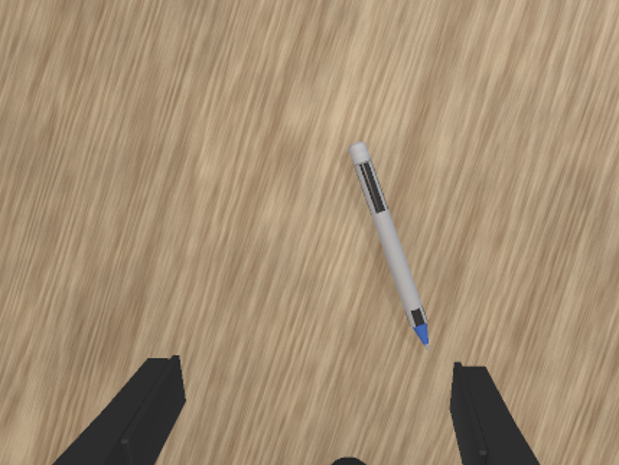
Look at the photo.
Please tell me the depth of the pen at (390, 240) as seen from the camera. 20.9 centimeters
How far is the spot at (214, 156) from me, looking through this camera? 23.0 centimeters
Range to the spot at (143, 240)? 24.1 centimeters
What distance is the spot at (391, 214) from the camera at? 21.6 centimeters
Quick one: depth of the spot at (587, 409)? 20.7 centimeters
